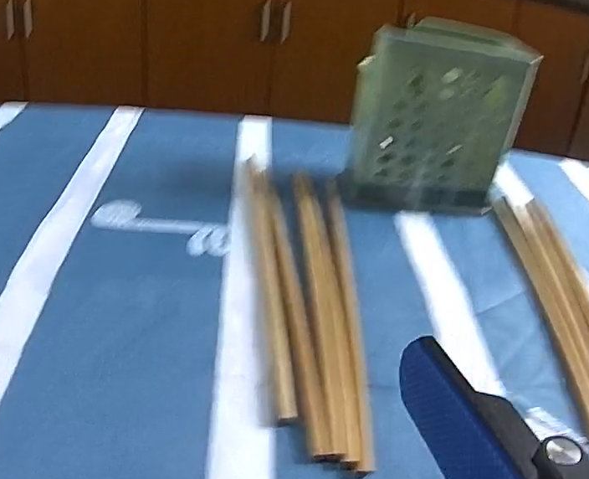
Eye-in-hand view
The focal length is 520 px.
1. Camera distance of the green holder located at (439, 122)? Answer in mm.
362 millimetres, roughly.
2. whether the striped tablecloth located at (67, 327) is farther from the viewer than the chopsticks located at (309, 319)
No.
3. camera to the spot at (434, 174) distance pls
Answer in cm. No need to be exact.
Close to 39 centimetres.
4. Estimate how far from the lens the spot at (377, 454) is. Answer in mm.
Roughly 222 millimetres.
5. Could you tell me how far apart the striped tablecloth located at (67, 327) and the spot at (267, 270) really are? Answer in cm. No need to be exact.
12 centimetres
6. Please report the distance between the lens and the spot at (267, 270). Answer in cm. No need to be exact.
It's 31 centimetres away.
